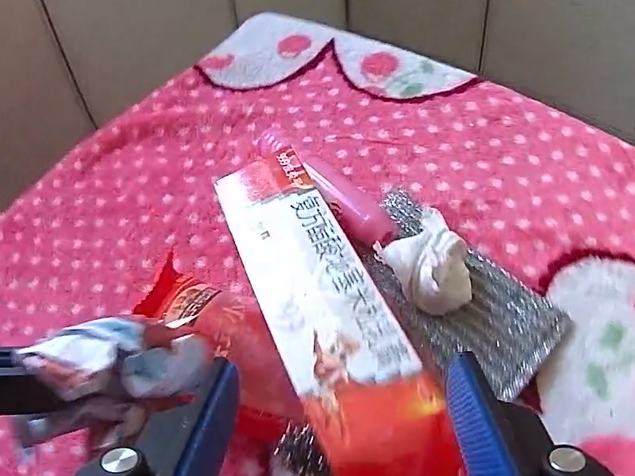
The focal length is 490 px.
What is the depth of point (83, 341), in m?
0.125
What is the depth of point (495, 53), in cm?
100.9
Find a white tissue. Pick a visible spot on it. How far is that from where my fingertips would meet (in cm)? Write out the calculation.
Where the fingertips would meet: pixel (349, 372), depth ≈ 12.9 cm
White tissue: pixel (427, 262), depth ≈ 22.3 cm
Ahead = object depth - fingertip depth = 22.3 - 12.9 = 9.4 cm
Right of the fingertips ≈ 3.7 cm
Down from the fingertips ≈ -2.5 cm
Total distance = √(ahead² + right² + down²) = √(9.4² + 3.7² + (-2.5)²) = 10.4 cm
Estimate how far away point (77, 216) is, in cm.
29.5
